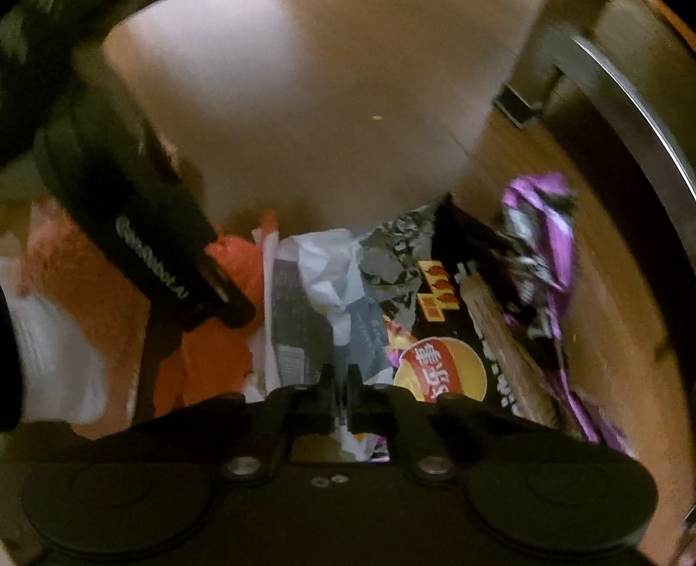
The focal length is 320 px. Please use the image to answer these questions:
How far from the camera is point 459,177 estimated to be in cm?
22.0

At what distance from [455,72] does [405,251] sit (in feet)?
0.593

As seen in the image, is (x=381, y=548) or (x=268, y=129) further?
(x=268, y=129)

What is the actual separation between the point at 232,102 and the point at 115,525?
0.308 m

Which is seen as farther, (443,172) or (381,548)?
(443,172)

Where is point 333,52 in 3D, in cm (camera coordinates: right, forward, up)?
(-0.5, 24.2, 22.6)

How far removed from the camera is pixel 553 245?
8.4 centimetres

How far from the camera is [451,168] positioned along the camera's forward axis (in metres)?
0.221

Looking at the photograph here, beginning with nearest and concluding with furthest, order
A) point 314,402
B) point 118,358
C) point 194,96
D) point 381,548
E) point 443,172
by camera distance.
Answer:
point 381,548, point 314,402, point 118,358, point 443,172, point 194,96

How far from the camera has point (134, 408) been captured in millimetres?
198

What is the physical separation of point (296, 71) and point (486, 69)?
17.6cm

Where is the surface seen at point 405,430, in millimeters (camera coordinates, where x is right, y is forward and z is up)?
(16, 71, -32)

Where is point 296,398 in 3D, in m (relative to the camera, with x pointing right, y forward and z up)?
(-0.013, 0.094, -0.031)

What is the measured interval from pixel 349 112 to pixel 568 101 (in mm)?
219

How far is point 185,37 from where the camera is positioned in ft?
0.894

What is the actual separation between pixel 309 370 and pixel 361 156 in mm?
164

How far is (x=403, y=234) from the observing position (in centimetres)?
21.2

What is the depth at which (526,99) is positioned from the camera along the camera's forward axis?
0.186 m

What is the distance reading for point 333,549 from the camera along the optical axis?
3.7cm

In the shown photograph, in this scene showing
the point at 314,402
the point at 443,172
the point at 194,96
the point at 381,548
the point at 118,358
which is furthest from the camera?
the point at 194,96

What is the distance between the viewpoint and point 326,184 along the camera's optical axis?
22.7 cm

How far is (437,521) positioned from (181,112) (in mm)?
345

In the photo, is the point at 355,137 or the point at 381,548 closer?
the point at 381,548
